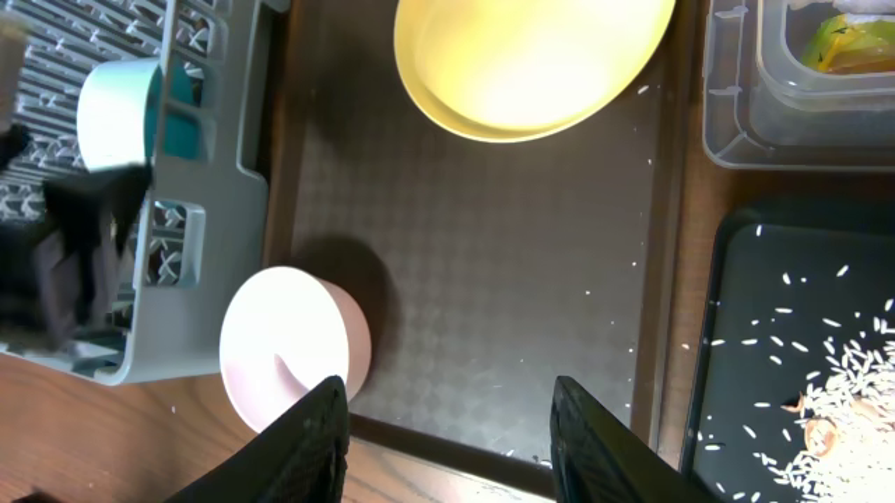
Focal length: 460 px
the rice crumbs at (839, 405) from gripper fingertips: 24 cm
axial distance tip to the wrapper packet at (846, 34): 17 cm
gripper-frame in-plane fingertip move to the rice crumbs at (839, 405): 19 cm right, then 9 cm down
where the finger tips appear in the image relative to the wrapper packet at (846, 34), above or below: Below
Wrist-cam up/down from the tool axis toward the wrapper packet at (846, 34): Up
